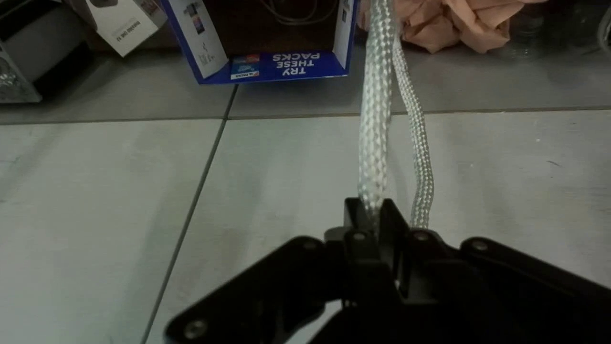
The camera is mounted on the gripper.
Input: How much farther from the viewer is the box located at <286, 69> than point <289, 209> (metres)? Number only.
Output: 0.105
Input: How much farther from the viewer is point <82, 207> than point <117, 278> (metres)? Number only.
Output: 0.083
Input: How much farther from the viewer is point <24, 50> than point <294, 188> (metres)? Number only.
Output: 0.125
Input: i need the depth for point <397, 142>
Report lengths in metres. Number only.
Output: 0.511
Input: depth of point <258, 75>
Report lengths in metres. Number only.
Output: 0.542
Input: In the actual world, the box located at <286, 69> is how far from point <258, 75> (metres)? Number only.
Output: 0.046
